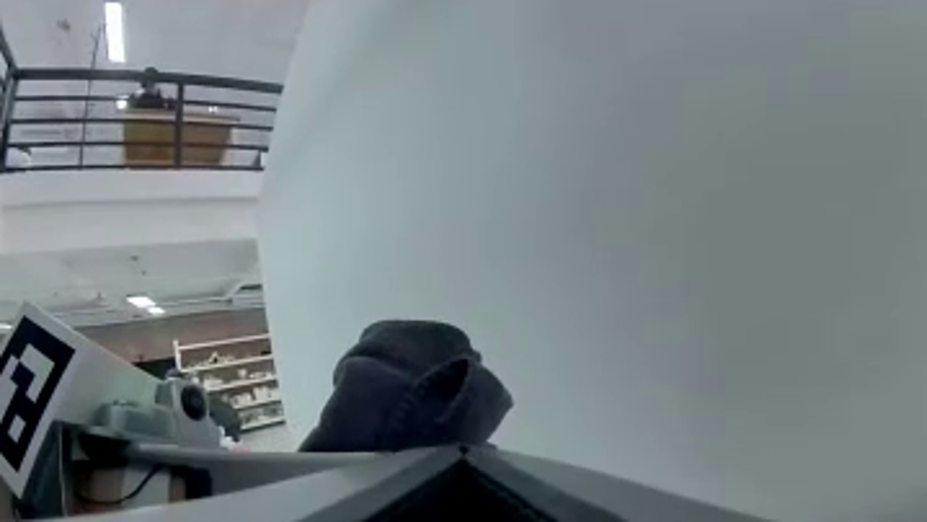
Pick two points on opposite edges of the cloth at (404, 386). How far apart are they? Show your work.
True size ~ 6.7 cm
Edge pixels: (334, 386), (504, 386)
Size in the image = 504 - 334 = 170 px
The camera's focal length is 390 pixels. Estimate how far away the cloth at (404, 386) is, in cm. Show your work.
Depth = focal length * true size / size in the image = 390 * 6.7 / 170 = 15.4 cm
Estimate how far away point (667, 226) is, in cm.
20.8
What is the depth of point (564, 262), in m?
0.265
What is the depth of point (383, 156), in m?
0.440
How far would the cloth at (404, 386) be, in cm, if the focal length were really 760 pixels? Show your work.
Depth = focal length * true size / size in the image = 760 * 6.7 / 170 = 30.0 cm
